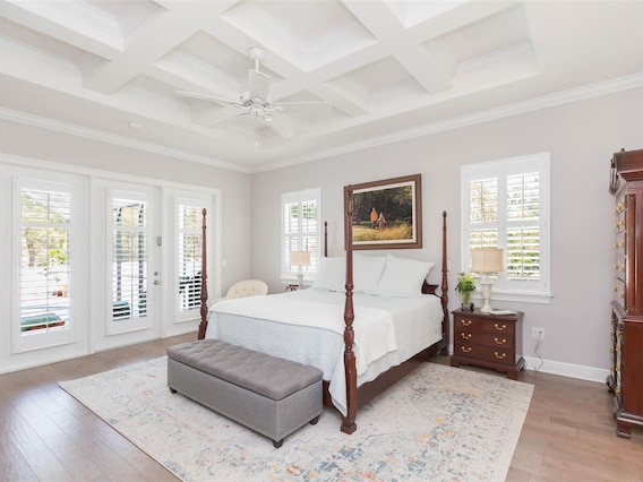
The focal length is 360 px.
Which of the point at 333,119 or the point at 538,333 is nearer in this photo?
the point at 538,333

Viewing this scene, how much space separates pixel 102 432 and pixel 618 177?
4.35 metres

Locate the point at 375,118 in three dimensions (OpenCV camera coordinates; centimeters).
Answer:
(67, -151, 439)

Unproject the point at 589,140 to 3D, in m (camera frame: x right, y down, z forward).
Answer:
(2.69, -1.01, 3.55)

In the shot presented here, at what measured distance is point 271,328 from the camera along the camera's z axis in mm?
3156

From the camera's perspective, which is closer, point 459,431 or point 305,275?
point 459,431

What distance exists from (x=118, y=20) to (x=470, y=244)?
13.5 feet

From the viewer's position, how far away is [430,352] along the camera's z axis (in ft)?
13.5

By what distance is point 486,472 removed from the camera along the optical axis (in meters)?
2.14

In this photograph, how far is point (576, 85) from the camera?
11.4 ft

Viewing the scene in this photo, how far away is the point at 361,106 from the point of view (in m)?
4.22

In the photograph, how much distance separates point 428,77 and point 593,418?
10.7 ft

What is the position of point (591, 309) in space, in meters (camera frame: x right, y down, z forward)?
(2.69, 0.68, 3.52)

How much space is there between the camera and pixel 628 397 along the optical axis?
8.12ft

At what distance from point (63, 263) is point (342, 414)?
392cm

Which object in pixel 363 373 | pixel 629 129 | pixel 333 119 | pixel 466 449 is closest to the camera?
pixel 466 449

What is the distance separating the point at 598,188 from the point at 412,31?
95.6 inches

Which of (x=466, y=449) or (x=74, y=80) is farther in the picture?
(x=74, y=80)

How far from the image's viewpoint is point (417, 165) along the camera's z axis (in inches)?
185

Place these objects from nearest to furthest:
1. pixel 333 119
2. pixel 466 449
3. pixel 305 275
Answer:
1. pixel 466 449
2. pixel 333 119
3. pixel 305 275

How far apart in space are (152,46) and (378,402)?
3590mm

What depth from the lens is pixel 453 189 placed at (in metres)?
4.38

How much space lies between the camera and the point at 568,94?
11.9 feet
